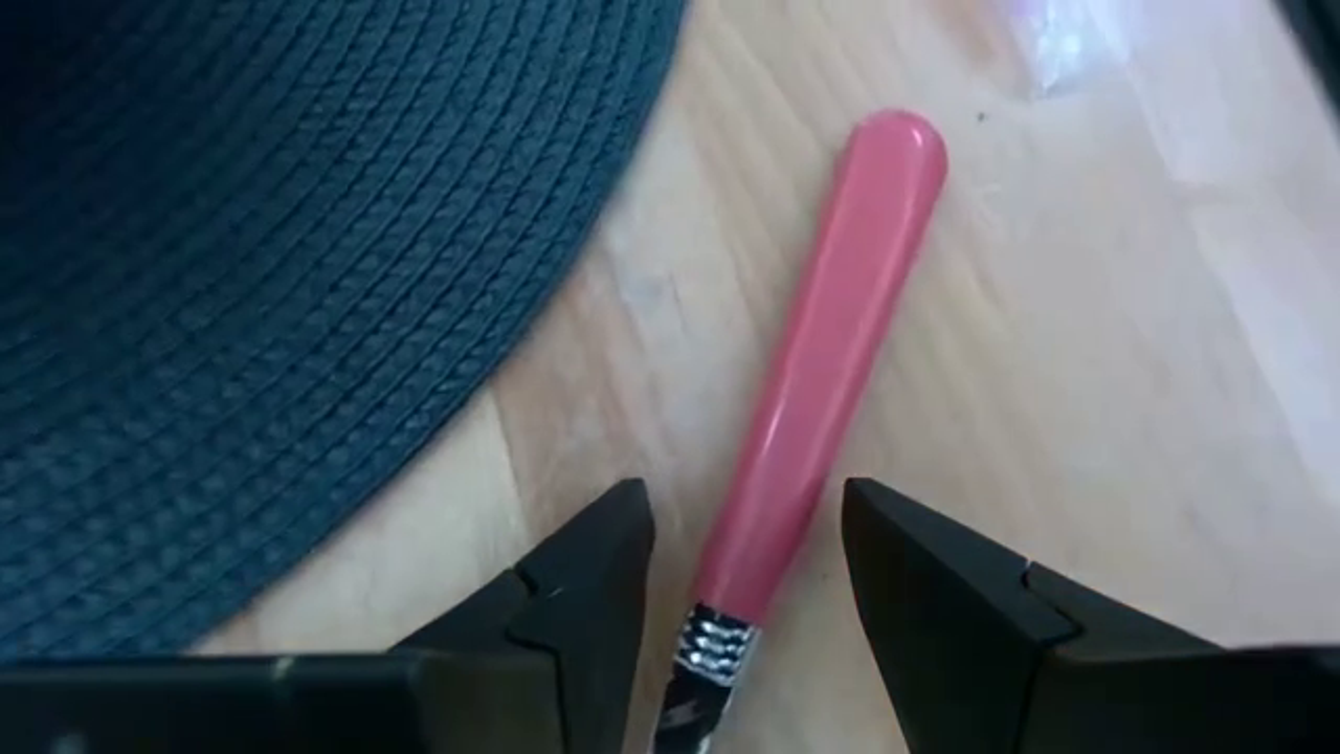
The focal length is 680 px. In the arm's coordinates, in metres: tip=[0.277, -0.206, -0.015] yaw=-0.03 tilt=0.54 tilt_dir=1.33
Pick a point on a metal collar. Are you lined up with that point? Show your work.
Metal collar: at (712, 641)
Going straight down, the gripper lands at: (738, 501)
Offset right in the picture: about -0.006 m
Offset up in the picture: about -0.019 m
Picture right, in the arm's axes = (cos(yaw), sin(yaw)) = (cos(-0.03), sin(-0.03)) = (1.000, -0.030)
Picture up, in the arm's axes = (-sin(yaw), cos(yaw)) = (0.030, 1.000)
Move = offset right * picture right + offset up * picture up = -0.006 * (1.000, -0.030) + (-0.019) * (0.030, 1.000) = (-0.007, -0.019) m
New position = tip + move = (0.277, -0.206) + (-0.007, -0.019) = (0.270, -0.225) m
Distance to move = sqrt((-0.007)^2 + (-0.019)^2) = 0.02025 m
Lined up (within 0.02 m)? 0.02025 >= 0.02, so no
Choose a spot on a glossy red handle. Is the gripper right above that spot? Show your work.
Glossy red handle: at (825, 378)
Going straight down, the gripper lands at: (738, 501)
Offset right in the picture: about 0.010 m
Offset up in the picture: about 0.018 m
Picture right, in the arm's axes = (cos(yaw), sin(yaw)) = (cos(-0.03), sin(-0.03)) = (1.000, -0.030)
Picture up, in the arm's axes = (-sin(yaw), cos(yaw)) = (0.030, 1.000)
Move = offset right * picture right + offset up * picture up = 0.010 * (1.000, -0.030) + 0.018 * (0.030, 1.000) = (0.011, 0.018) m
New position = tip + move = (0.277, -0.206) + (0.011, 0.018) = (0.288, -0.188) m
Distance to move = sqrt(0.011^2 + 0.018^2) = 0.021 m
Lined up (within 0.02 m)? 0.021 >= 0.02, so no
